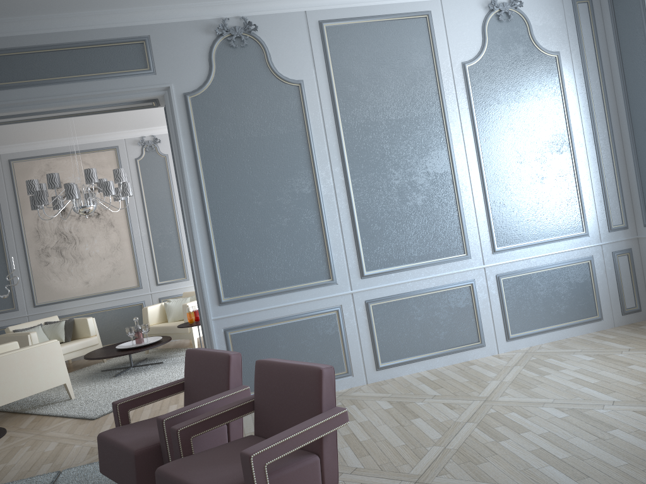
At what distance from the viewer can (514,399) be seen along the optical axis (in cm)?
321

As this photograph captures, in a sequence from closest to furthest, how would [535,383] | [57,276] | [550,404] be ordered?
1. [550,404]
2. [535,383]
3. [57,276]

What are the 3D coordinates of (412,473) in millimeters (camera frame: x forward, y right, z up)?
(2519, 398, -1035)

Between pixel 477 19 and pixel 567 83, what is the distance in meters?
0.86

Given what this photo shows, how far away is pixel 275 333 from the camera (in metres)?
3.84

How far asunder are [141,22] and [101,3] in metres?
0.28

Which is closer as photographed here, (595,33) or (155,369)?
(595,33)

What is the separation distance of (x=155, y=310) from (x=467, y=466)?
16.0ft

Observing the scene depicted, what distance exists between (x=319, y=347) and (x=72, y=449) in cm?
172

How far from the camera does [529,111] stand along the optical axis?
4.24 meters

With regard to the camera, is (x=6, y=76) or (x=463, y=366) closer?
(x=6, y=76)

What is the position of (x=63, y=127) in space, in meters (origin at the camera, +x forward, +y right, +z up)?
(6.34, -2.95, 1.31)

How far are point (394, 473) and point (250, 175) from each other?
6.99 feet

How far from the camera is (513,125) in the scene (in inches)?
166

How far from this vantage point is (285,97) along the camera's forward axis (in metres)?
3.86

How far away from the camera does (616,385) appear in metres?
3.16

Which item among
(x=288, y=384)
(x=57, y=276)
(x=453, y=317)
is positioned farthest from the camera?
(x=57, y=276)

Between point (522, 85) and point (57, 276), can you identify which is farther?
point (57, 276)

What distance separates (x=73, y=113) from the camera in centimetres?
380

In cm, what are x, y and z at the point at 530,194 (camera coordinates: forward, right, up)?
(424, 157, 36)

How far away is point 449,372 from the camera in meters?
3.93

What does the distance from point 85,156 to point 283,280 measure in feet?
14.4

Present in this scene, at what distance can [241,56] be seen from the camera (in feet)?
12.5
